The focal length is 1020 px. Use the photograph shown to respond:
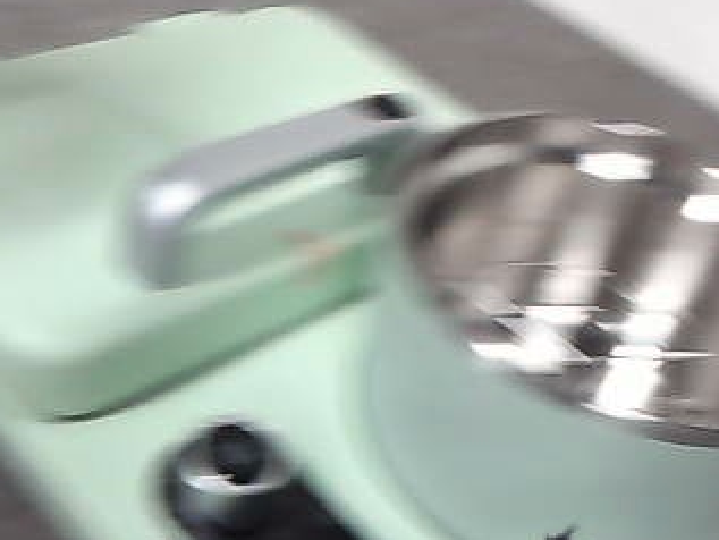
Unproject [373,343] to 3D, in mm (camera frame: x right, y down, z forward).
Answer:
(5, 25, 350)

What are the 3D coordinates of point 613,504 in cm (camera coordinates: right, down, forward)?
(7.5, 7.0, 30.0)

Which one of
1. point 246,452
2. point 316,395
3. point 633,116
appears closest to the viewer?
point 246,452

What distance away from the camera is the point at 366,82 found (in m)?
0.484

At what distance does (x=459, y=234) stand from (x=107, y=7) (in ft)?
1.263

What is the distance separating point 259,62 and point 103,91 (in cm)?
7.9

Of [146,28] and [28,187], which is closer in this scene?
[28,187]

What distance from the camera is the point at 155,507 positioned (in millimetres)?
323

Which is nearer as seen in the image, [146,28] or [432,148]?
[432,148]

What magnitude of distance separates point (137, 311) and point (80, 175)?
0.249ft

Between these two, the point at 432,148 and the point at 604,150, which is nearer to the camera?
the point at 432,148

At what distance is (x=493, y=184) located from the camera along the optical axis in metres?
0.378

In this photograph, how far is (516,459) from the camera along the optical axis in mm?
301

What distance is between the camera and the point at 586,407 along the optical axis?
0.917 ft

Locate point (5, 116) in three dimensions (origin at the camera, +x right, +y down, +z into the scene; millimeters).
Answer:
(-140, -60, 412)

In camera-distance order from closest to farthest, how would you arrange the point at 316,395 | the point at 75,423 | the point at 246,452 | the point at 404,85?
the point at 246,452, the point at 75,423, the point at 316,395, the point at 404,85

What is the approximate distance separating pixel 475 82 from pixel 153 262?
15.59 inches

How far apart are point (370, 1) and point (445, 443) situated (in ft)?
1.644

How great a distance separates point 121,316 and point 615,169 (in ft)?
0.625

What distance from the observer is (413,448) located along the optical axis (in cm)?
33.1

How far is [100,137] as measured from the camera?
0.412 m

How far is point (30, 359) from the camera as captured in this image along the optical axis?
1.073ft

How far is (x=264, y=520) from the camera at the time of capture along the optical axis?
31.9 centimetres
